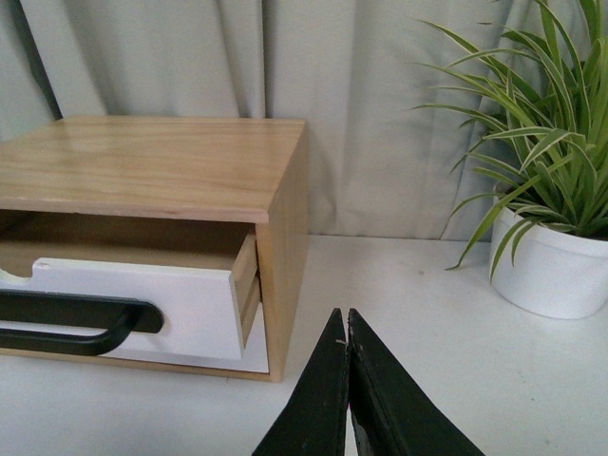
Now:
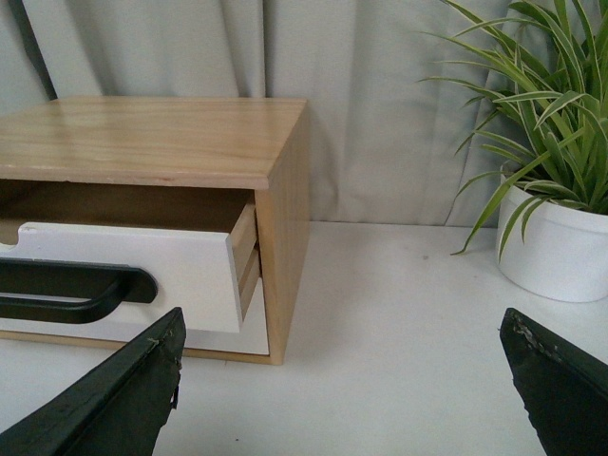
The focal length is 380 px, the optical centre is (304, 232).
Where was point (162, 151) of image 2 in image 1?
[167, 181]
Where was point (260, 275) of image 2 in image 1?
[261, 300]
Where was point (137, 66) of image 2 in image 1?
[140, 87]
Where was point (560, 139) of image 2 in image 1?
[551, 163]
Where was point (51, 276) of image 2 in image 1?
[64, 309]
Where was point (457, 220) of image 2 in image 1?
[452, 235]
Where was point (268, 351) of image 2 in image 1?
[268, 370]
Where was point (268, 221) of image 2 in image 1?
[268, 252]
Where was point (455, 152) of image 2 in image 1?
[450, 170]
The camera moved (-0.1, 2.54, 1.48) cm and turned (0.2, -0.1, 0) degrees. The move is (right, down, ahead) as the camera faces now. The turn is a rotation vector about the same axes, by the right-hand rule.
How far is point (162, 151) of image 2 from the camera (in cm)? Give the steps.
Same point in image 1: (167, 181)
Lens distortion: small
Without the rotation = (167, 181) rotated by (-0.2, 0.1, 0) degrees = (168, 182)
Shift in y = 182 - 151 = 31 px
Pixels from centre = 182 - 232 = -50 px
Depth = (focal length × move down - pixels from centre × move ahead) / shift = (380 × 2.54 - (-50) × 1.48) / 31 = (965.2 - (-74)) / 31 = 1039.2 / 31 = 33.5 cm
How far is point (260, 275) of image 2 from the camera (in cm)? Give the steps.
Same point in image 1: (261, 300)
Lens distortion: small
Without the rotation = (261, 300) rotated by (-0.2, 0.1, 0) degrees = (262, 301)
Shift in y = 301 - 275 = 26 px
Pixels from centre = 301 - 232 = 69 px
Depth = (focal length × move down - pixels from centre × move ahead) / shift = (380 × 2.54 - 69 × 1.48) / 26 = (965.2 - 102.12) / 26 = 863.08 / 26 = 33.2 cm
